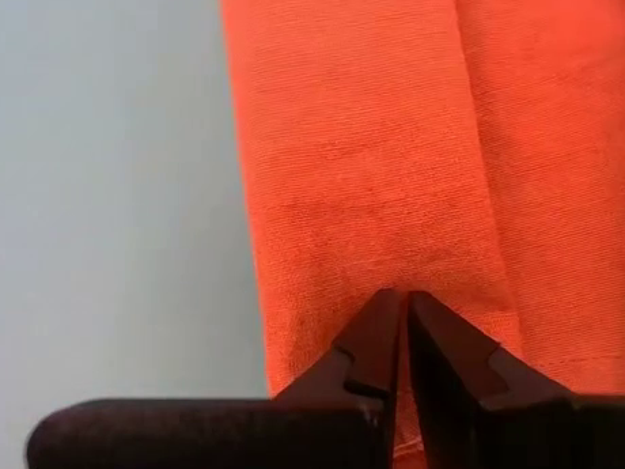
depth of the point at <139, 288> (inches) = 5.0
depth of the point at <449, 174> (inches) = 4.4
front-most of the point at <481, 154>, the point at <341, 365> = point at <341, 365>
depth of the point at <101, 132> (inches) = 5.2
estimated 3D distance, the point at <449, 174> to the point at <101, 132> (inches) = 3.9
more distant of the point at <408, 363> / the point at <379, 137> = point at <379, 137>
Distance (the point at <408, 363>, the point at <379, 137>) (inches) = 2.3
